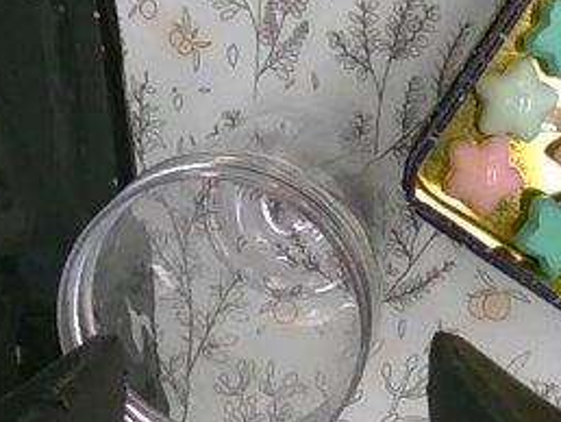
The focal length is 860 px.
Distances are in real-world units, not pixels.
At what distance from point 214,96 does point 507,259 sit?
4.35 inches

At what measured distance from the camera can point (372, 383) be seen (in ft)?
0.941

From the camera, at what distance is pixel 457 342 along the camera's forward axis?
0.459ft

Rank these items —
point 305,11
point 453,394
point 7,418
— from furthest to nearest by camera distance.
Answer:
point 305,11 → point 453,394 → point 7,418

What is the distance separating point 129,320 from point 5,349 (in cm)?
4.8

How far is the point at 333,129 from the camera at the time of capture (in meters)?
0.272

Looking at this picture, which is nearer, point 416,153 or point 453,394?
point 453,394

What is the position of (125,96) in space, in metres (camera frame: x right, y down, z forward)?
(-0.051, -0.037, 0.283)

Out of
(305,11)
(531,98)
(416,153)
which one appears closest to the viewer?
(416,153)

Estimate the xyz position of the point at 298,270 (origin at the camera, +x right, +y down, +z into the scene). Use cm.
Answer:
(0.6, 2.0, 28.3)

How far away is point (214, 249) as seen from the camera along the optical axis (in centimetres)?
28.6

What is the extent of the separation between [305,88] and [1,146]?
10.6 centimetres

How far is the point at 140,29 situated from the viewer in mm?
275

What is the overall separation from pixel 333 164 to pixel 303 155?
0.010 m

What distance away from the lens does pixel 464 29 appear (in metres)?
0.260

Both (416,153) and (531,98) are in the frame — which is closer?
(416,153)

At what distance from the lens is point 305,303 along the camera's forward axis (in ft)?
0.935

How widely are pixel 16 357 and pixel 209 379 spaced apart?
2.79 inches

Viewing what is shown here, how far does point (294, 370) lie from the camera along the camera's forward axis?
0.290 metres

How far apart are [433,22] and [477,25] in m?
0.013

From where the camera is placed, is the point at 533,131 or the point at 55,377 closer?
the point at 55,377

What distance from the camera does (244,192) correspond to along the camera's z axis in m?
0.281

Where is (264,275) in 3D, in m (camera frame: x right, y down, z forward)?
(-0.005, 0.022, 0.285)
